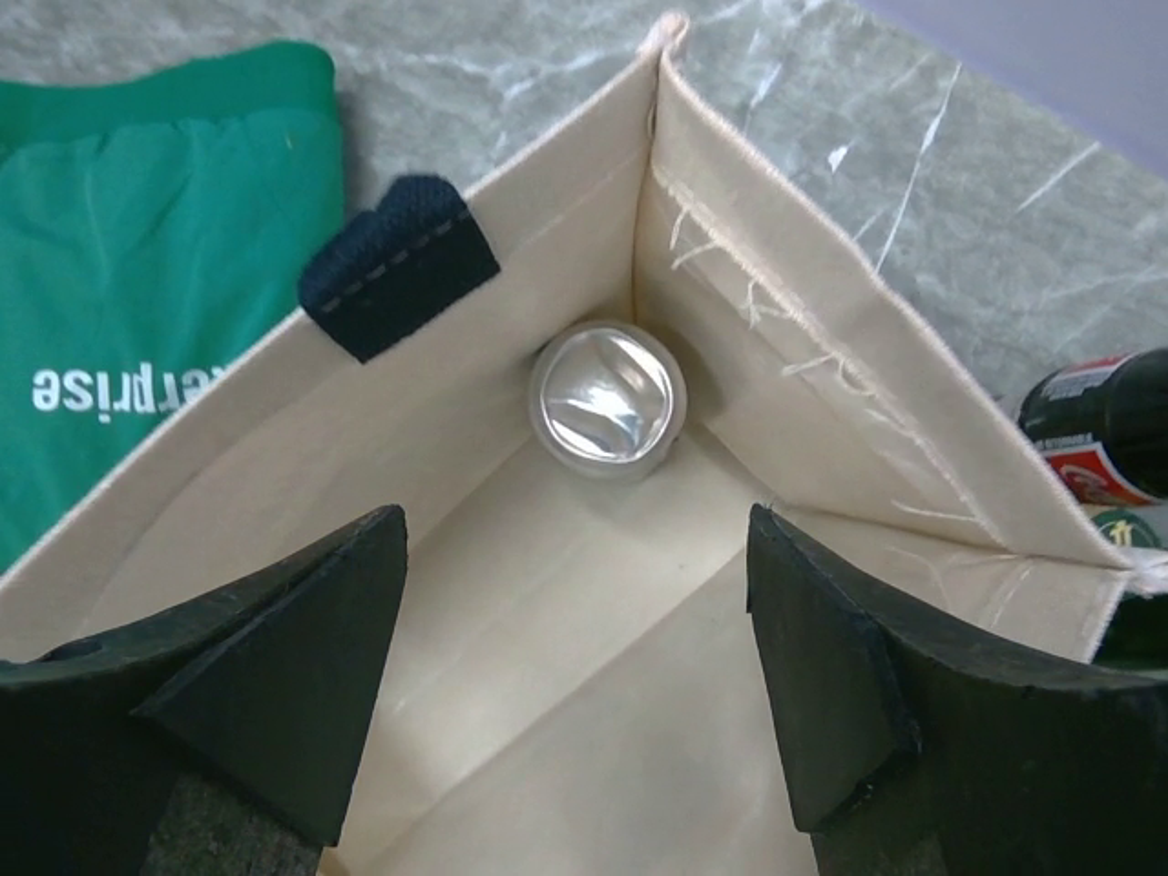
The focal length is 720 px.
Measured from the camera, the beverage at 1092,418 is 25.4 centimetres away.
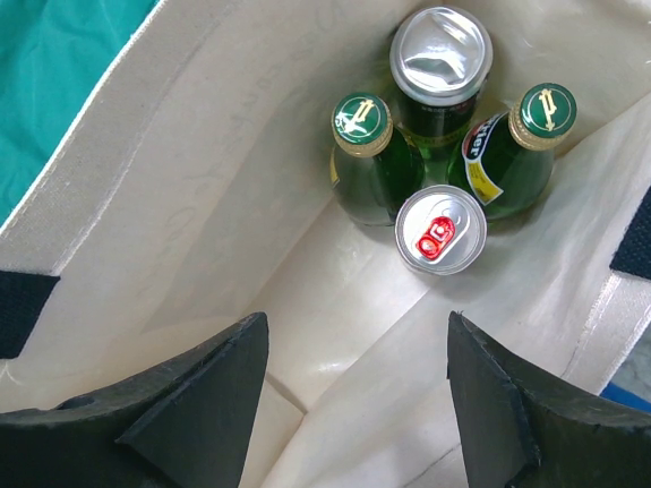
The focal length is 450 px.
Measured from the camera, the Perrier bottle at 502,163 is 24.9 centimetres away.
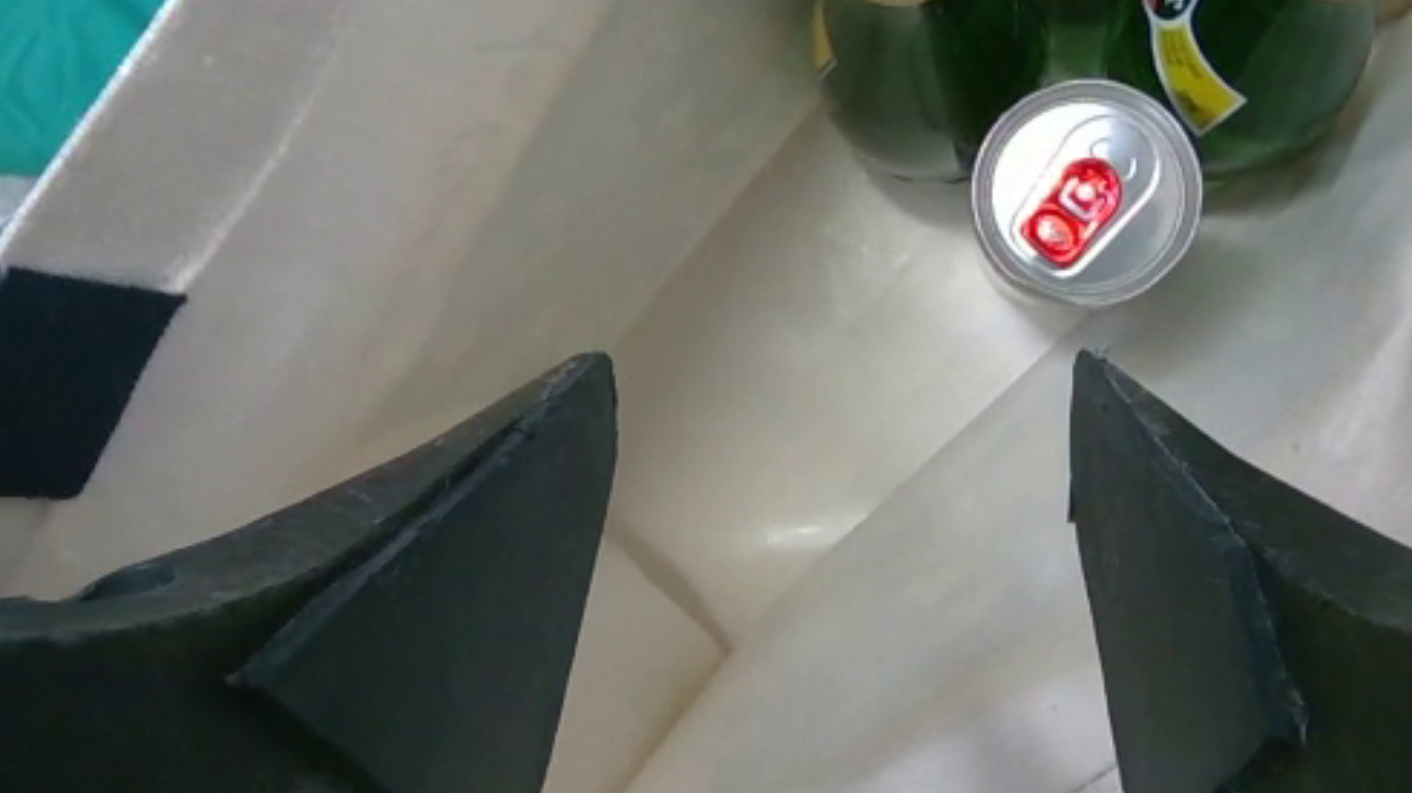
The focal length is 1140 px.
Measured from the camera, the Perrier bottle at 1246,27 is 25.1 centimetres away.
